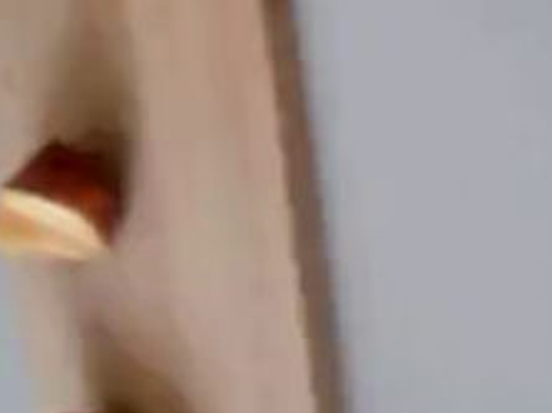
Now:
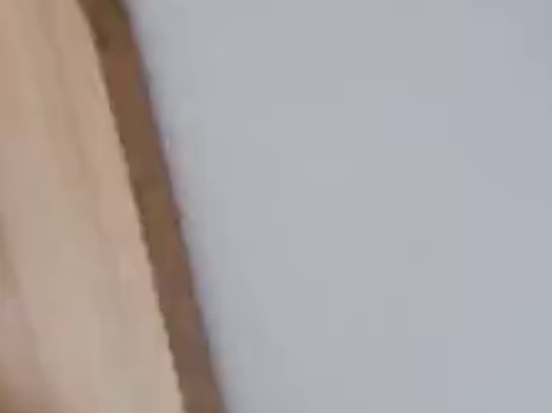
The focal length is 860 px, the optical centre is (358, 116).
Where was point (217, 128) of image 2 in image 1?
[369, 89]
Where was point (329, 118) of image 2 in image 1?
[481, 81]
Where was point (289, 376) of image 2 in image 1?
[414, 326]
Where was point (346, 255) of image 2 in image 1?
[484, 210]
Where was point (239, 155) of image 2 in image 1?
[388, 115]
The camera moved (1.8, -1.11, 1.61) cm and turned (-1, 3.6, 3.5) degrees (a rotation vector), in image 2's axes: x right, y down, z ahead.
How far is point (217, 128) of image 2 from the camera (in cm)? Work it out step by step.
Match in image 1: (369, 89)
Lens distortion: small
Corrected for the turn = (369, 89) rotated by (1, -3.6, -3.5) degrees = (313, 75)
Shift in x = 313 - 217 = 96 px
Pixels from centre = 313 - 358 = -45 px
Depth = (focal length · move right - pixels from centre · move ahead) / shift = (860 · 1.8 - (-45) · 1.61) / 96 = (1548 - (-72.45)) / 96 = 1620.45 / 96 = 16.9 cm
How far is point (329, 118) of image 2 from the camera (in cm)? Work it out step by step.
Match in image 1: (481, 81)
Lens distortion: small
Corrected for the turn = (481, 81) rotated by (1, -3.6, -3.5) degrees = (424, 60)
Shift in x = 424 - 329 = 95 px
Pixels from centre = 424 - 358 = 66 px
Depth = (focal length · move right - pixels from centre · move ahead) / shift = (860 · 1.8 - 66 · 1.61) / 95 = (1548 - 106.26) / 95 = 1441.74 / 95 = 15.2 cm
